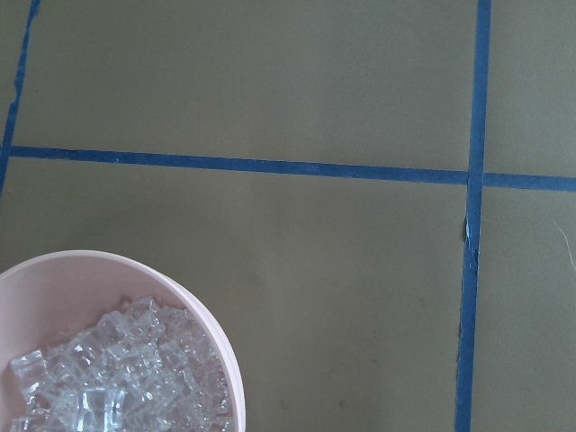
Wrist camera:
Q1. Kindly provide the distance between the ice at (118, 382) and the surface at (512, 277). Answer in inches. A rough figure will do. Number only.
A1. 11

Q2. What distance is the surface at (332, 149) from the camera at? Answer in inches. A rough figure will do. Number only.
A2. 13

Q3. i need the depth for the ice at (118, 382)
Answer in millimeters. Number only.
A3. 271

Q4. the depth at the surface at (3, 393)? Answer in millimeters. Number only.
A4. 293

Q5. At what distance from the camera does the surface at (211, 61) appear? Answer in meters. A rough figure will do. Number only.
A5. 0.36

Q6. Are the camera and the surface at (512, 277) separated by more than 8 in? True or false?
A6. True

